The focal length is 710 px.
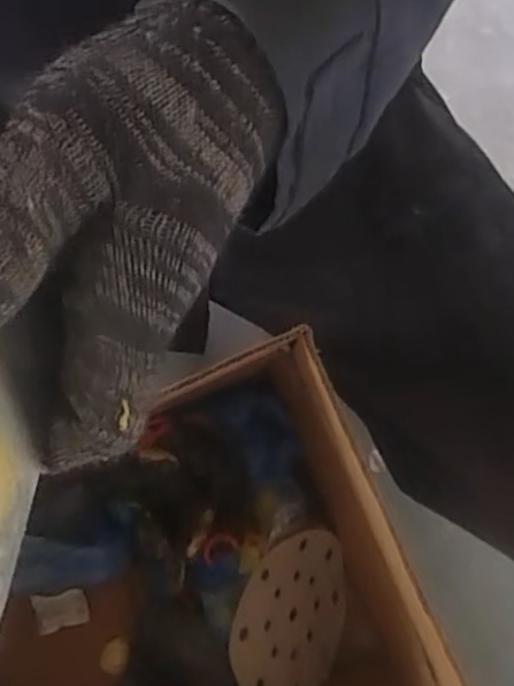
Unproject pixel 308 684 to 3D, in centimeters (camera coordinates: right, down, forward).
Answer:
(4.3, 28.3, 64.6)

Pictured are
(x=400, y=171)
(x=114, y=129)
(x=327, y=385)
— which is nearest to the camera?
(x=114, y=129)

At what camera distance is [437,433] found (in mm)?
435

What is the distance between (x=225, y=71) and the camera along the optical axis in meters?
0.17

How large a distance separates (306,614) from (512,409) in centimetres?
30.8

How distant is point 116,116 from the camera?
164 millimetres

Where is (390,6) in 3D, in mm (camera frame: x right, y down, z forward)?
(42, -106, 211)

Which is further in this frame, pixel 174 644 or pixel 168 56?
pixel 174 644

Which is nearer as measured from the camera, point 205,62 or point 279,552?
point 205,62

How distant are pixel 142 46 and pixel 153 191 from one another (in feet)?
0.12

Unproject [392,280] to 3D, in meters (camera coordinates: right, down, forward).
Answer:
(0.078, -0.037, 0.408)

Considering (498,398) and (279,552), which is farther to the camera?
(279,552)

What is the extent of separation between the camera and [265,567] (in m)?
0.61

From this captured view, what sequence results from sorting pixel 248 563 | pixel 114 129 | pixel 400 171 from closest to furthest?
pixel 114 129
pixel 400 171
pixel 248 563

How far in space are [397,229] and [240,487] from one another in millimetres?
296

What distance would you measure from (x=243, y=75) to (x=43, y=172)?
0.186ft

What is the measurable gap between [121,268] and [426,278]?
274 millimetres

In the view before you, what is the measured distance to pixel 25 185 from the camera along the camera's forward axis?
16.0cm

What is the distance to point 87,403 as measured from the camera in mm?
183

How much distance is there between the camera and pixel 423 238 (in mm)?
407

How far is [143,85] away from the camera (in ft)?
0.54

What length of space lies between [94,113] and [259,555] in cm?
50.1

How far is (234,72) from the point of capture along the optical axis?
173 mm
